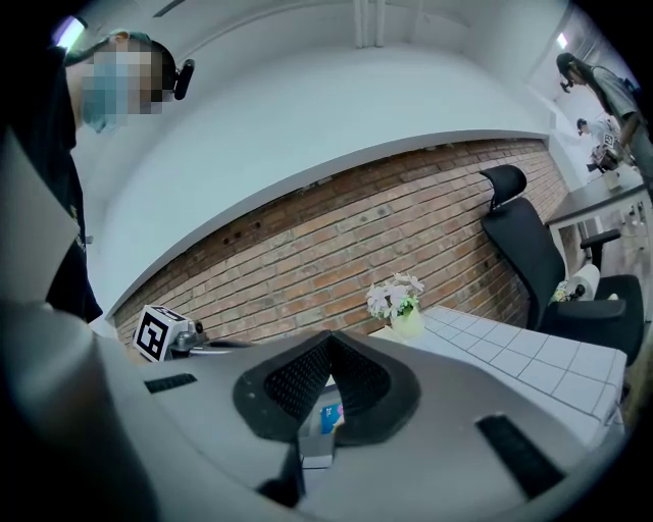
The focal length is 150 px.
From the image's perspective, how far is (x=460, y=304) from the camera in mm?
543

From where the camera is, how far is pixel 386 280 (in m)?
0.595

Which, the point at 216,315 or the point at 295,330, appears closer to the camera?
the point at 295,330

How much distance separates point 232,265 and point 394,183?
2.837ft

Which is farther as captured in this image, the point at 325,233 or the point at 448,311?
the point at 325,233

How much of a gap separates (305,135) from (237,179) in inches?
13.79

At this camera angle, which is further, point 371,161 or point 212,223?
point 371,161

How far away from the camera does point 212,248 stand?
707 millimetres

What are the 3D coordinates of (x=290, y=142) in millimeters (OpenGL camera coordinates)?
(-164, 496, -557)

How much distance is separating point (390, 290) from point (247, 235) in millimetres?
663

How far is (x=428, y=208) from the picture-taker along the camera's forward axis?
2.003 feet

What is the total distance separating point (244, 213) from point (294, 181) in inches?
10.81

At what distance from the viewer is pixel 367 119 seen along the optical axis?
1.779 feet

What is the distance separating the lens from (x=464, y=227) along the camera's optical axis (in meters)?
0.579

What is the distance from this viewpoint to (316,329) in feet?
1.971

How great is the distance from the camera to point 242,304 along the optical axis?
651 millimetres

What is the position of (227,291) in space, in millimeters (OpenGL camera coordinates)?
(-499, -161, -668)
